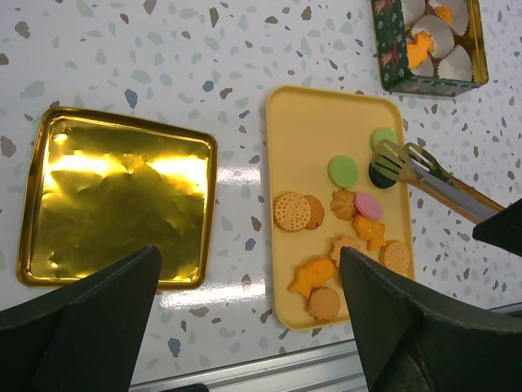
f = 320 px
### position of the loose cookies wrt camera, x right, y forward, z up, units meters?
(0.104, 0.420, -0.009)

